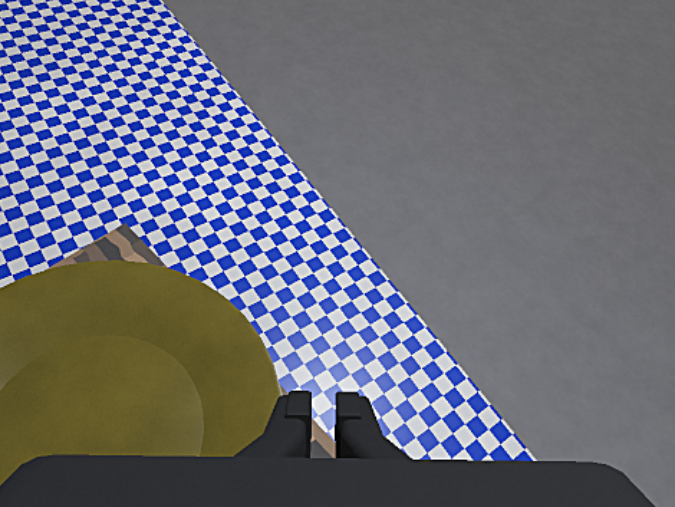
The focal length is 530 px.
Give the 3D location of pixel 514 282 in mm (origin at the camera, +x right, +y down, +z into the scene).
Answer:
(494, 80, 1480)

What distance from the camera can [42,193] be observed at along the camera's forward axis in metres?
0.370

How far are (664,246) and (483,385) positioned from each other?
2.679ft

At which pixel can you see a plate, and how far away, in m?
[105,371], 0.304 m

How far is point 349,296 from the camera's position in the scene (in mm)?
362

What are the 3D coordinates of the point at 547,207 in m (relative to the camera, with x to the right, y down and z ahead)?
(0.656, -0.143, 1.661)

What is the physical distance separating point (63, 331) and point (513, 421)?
1.161m

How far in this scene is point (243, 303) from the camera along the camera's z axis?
13.64 inches

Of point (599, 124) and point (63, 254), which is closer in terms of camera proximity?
point (63, 254)

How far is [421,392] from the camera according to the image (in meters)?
0.332

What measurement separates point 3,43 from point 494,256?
1.315 meters

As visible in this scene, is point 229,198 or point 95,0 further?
point 95,0

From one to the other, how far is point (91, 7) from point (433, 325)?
1077 mm

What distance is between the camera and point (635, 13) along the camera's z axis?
242.2 cm

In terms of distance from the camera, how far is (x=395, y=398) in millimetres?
327

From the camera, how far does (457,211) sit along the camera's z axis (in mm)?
1593

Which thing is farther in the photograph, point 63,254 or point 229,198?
point 229,198

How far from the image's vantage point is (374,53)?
6.437 ft
